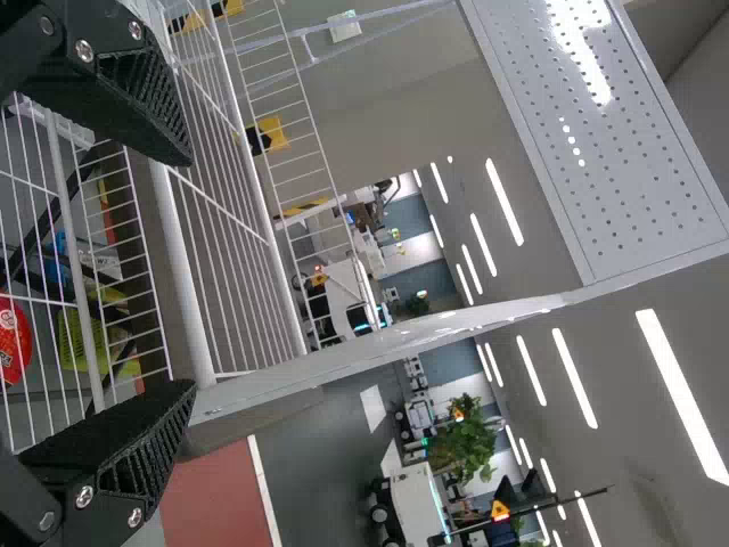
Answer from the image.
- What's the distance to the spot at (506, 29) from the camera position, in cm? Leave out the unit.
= 59.5
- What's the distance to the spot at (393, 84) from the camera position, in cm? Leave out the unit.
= 170.7
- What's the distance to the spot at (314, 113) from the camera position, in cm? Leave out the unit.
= 172.5
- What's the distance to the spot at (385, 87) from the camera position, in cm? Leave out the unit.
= 171.0
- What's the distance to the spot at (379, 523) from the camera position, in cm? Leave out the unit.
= 433.9
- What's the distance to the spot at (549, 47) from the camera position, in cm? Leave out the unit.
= 58.3
